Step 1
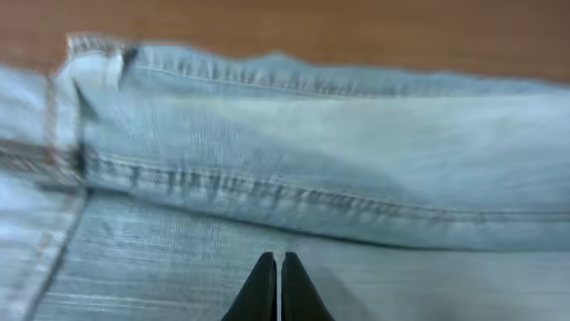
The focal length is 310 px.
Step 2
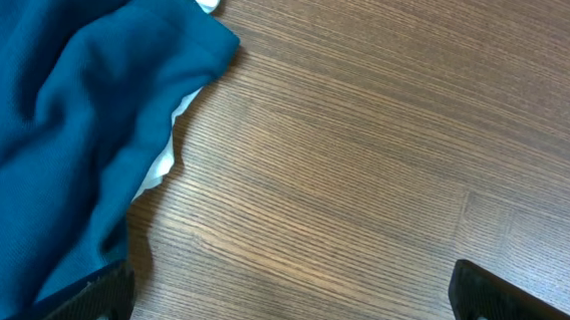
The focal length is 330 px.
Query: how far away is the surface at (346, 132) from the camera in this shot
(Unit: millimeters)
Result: 220 millimetres from the camera.
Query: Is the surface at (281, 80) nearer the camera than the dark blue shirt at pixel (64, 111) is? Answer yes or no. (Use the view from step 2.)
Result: no
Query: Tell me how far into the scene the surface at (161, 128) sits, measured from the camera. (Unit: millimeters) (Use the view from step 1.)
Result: I'd say 165 millimetres.
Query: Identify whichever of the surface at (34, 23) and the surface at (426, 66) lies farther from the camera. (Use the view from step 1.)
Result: It would be the surface at (426, 66).
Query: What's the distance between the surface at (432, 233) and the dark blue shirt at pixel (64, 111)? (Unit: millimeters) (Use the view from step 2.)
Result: Looks like 228 millimetres.
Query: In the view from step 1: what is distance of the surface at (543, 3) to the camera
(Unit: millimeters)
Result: Somewhere near 298 millimetres.
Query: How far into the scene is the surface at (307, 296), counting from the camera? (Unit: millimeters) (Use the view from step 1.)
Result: That's 66 millimetres.
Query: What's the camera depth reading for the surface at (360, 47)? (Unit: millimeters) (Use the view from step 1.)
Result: The surface at (360, 47) sits about 220 millimetres away.
